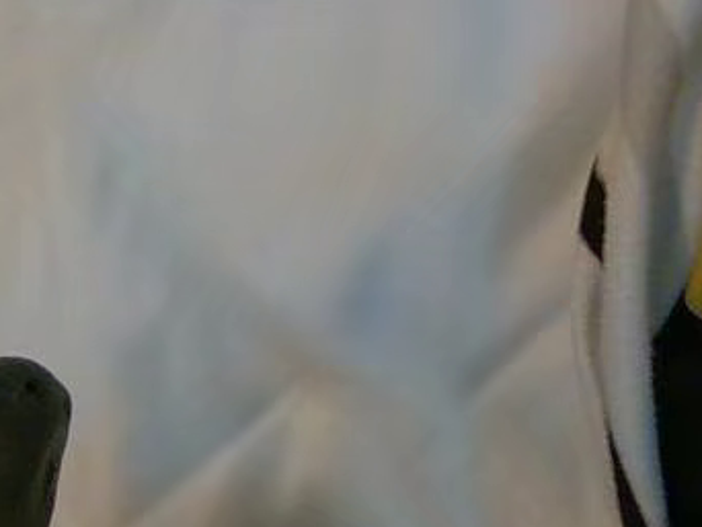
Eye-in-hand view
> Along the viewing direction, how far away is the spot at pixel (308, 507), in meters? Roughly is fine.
0.12 m
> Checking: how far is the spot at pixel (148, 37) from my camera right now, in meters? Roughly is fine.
0.17 m
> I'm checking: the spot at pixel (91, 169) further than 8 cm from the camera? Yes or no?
Yes
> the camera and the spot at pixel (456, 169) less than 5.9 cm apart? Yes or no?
No
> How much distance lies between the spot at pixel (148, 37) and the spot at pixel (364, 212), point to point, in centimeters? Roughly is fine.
7 cm
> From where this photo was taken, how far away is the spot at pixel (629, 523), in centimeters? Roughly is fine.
9 cm
